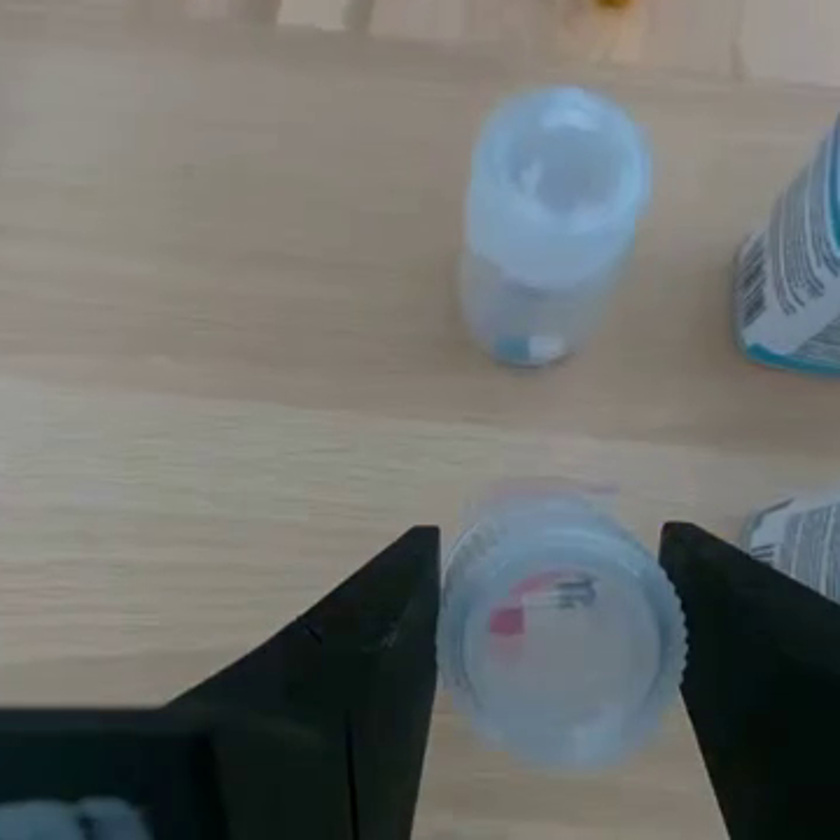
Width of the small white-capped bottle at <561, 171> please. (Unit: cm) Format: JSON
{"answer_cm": 3.1}
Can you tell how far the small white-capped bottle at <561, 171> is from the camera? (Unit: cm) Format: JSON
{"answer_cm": 13.2}
